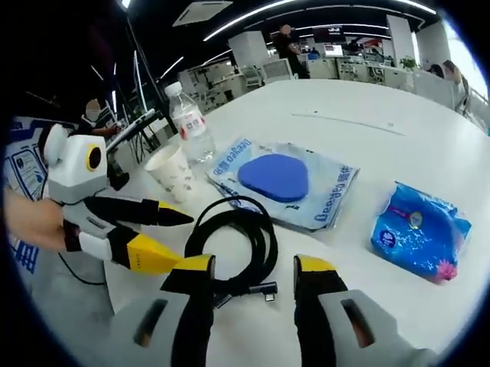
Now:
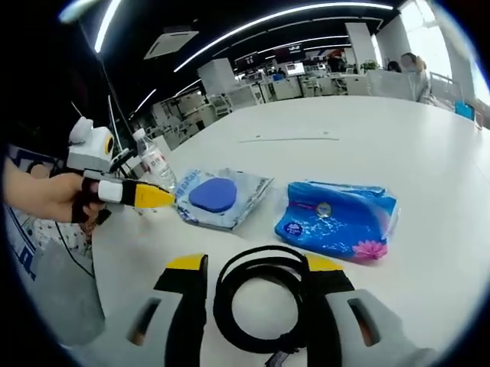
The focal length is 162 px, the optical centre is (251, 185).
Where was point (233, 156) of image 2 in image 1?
[290, 129]
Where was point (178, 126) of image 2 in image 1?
[205, 94]
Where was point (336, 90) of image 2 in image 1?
[371, 79]
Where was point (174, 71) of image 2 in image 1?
[203, 40]
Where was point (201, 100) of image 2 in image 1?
[230, 70]
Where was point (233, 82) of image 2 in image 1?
[266, 56]
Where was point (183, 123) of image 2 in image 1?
[210, 91]
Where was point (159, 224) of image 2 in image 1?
[197, 208]
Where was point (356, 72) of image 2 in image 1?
[394, 65]
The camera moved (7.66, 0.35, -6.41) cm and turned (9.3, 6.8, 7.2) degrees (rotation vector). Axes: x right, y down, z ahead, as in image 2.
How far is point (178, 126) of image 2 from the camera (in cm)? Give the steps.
Same point in image 1: (205, 94)
Lens distortion: too large to triangulate
Depth by eye: about 435.5 cm
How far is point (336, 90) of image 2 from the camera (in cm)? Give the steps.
Same point in image 1: (371, 79)
Lens distortion: too large to triangulate
Depth by eye: about 319.3 cm
